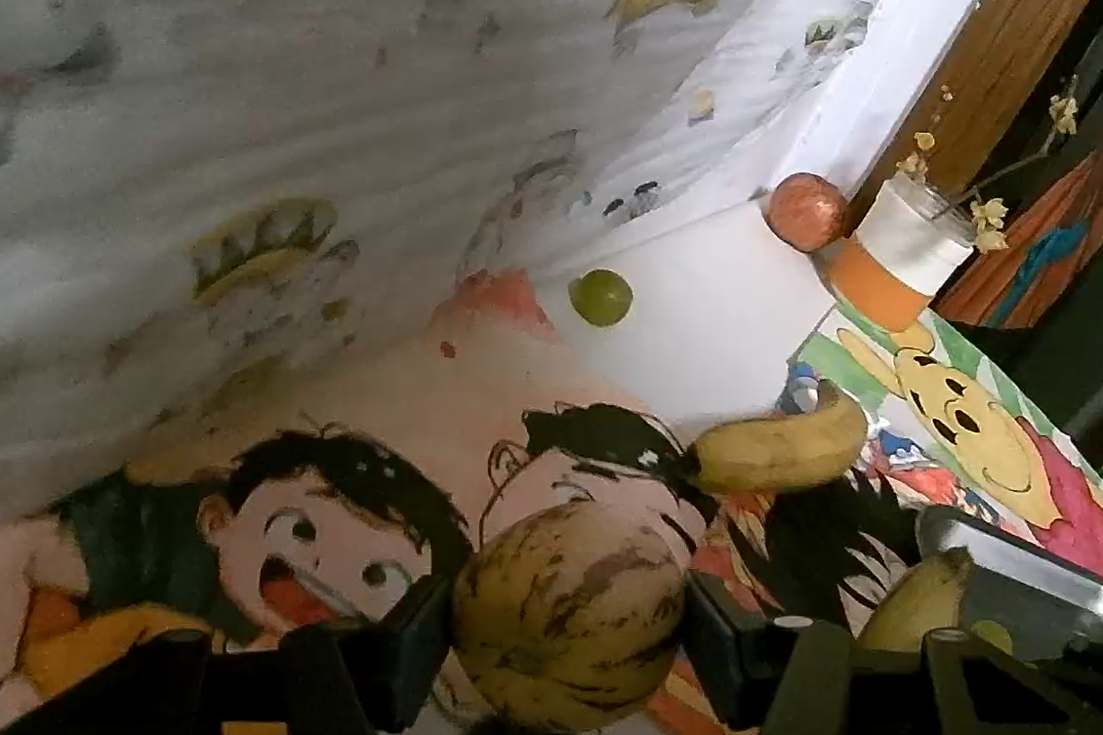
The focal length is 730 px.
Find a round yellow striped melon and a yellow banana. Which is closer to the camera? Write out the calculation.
Round yellow striped melon: at (571, 601), depth ~ 12.3 cm
Yellow banana: at (755, 456), depth ~ 27.4 cm
Comparison: 12.3 < 27.4
Closer to the camera: round yellow striped melon
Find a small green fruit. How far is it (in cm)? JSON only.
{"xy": [598, 298], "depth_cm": 33.4}
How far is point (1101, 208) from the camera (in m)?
0.959
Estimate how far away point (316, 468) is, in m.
0.209
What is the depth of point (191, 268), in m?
0.121
